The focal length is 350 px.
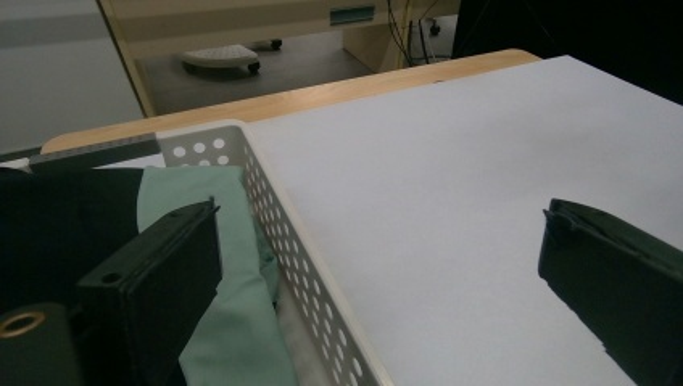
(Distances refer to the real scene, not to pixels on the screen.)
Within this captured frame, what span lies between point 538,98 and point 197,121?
0.474 m

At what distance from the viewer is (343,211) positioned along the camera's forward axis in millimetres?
322

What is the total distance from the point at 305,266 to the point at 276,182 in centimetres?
5.8

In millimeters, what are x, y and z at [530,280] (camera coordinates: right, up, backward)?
(148, -69, -274)

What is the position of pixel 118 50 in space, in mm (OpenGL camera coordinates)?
(-763, 486, -1182)

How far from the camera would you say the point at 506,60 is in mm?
644

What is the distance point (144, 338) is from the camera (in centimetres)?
6.1

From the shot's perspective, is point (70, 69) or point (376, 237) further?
point (70, 69)

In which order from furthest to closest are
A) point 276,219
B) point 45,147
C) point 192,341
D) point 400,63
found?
1. point 400,63
2. point 45,147
3. point 276,219
4. point 192,341

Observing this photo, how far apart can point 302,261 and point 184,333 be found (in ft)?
0.412

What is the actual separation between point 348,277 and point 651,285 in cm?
22.2

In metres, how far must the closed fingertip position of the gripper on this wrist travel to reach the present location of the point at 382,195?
0.229

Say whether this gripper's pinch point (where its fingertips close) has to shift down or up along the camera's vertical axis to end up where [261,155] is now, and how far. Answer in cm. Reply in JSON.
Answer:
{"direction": "up", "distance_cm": 3.4}

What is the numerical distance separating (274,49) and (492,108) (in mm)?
1892

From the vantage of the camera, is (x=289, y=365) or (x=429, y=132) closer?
(x=289, y=365)

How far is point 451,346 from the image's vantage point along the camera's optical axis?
0.234 meters

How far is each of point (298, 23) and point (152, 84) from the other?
2.786 ft

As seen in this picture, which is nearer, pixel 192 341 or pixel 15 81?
pixel 192 341

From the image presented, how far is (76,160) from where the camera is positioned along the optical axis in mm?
238

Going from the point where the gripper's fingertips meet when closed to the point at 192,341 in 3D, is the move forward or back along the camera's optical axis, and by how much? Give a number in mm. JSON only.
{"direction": "forward", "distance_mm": 71}

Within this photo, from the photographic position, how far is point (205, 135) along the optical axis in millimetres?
268

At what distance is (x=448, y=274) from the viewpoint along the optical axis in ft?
0.906

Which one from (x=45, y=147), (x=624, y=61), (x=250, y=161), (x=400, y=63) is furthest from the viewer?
(x=400, y=63)

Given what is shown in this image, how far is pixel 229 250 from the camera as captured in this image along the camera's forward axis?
0.690ft

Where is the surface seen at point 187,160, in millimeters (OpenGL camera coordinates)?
(-121, 26, -272)

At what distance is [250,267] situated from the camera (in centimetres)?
20.7

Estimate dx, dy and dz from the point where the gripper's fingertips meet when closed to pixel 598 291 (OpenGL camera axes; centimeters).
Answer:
(4.4, -1.3, 4.1)
